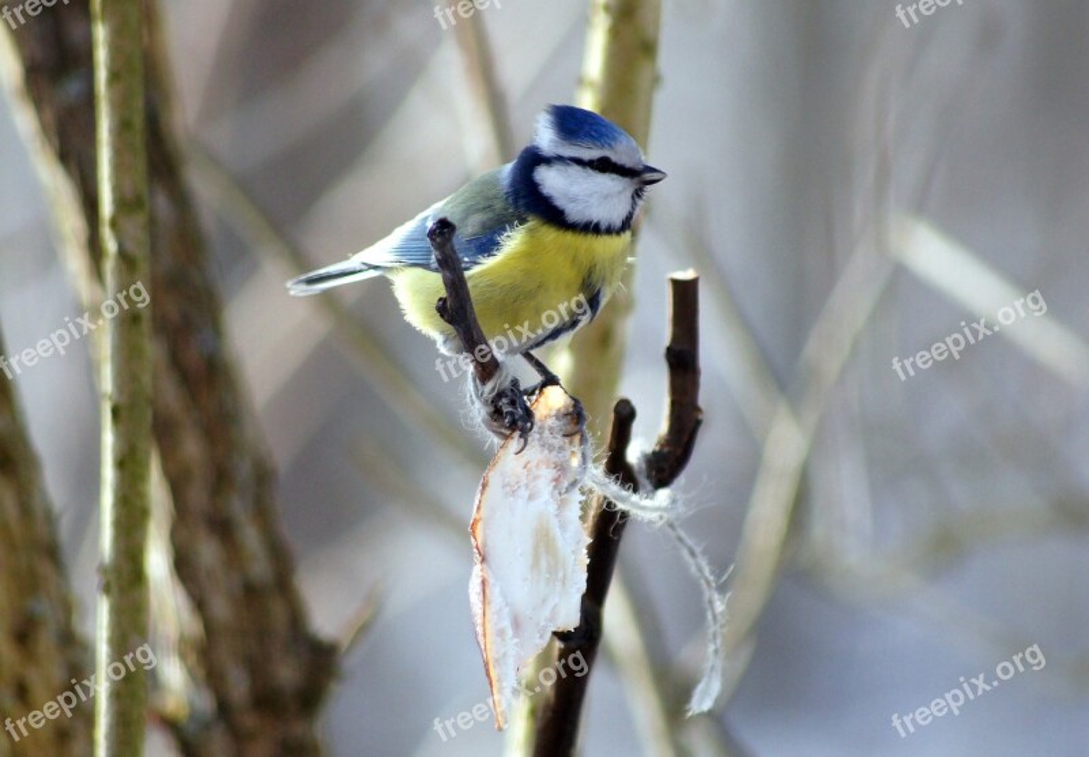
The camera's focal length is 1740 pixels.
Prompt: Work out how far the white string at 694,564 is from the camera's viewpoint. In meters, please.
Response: 0.494

